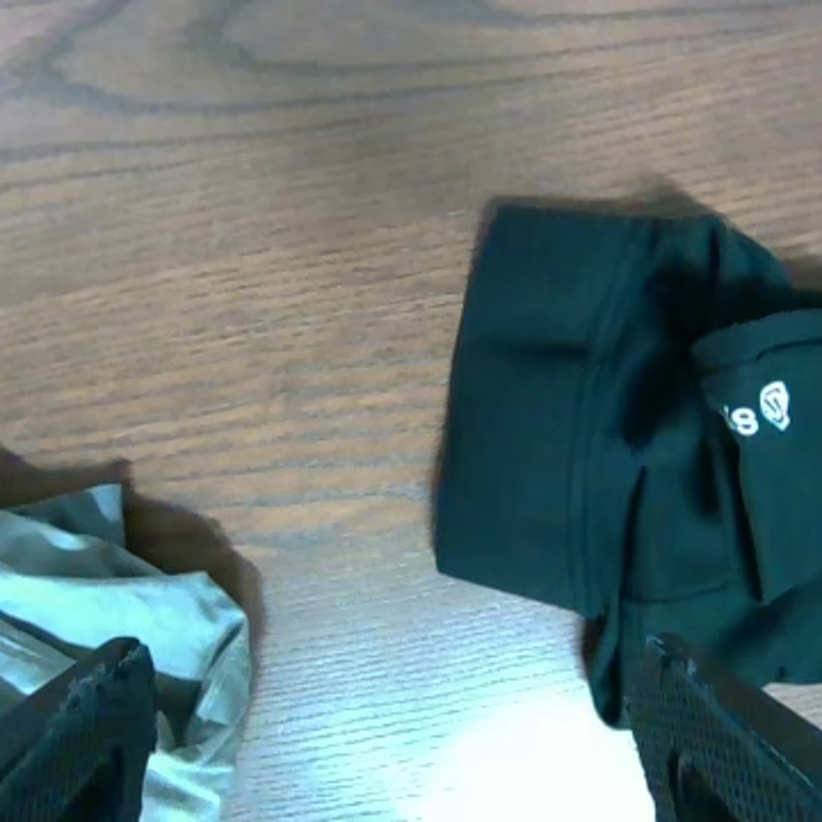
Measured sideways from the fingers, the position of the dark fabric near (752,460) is 129 millimeters to the right.
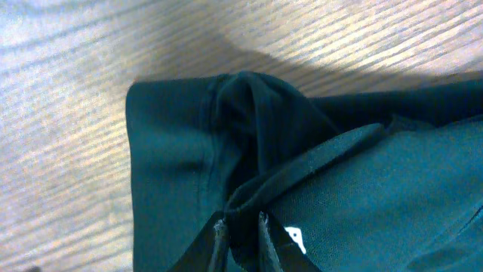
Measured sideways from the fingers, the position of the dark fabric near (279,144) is 24 millimeters to the right.
